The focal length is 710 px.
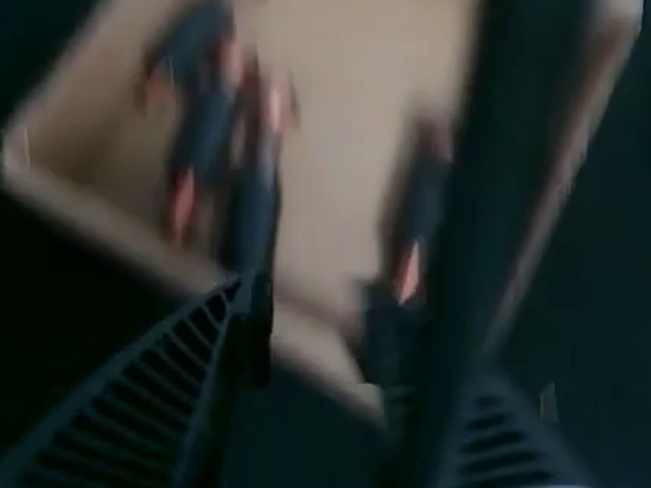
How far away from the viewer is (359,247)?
247 mm

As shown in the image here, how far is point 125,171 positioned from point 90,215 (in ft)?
0.183

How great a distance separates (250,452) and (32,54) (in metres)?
0.183

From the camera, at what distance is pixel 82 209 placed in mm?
217

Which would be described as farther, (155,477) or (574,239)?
(574,239)

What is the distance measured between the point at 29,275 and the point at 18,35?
106 millimetres

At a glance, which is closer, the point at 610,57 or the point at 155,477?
the point at 155,477

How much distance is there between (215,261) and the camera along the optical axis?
9.49 inches

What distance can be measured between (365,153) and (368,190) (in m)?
0.014

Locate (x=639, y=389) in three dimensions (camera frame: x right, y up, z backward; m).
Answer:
(0.101, -0.046, -0.234)

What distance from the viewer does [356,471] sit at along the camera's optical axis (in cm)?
22.9

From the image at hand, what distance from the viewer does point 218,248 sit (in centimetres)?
24.2

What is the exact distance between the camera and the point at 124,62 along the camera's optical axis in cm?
26.6

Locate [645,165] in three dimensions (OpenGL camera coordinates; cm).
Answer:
(11.9, 3.0, -26.6)

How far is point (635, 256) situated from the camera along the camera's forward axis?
0.824 ft

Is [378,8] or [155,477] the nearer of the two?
[155,477]

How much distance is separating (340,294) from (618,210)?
10.6 centimetres

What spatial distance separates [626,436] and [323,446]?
0.311 ft

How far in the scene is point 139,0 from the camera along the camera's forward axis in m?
0.263

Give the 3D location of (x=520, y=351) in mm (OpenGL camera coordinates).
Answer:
(65, -36, -241)

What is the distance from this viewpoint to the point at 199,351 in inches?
4.32
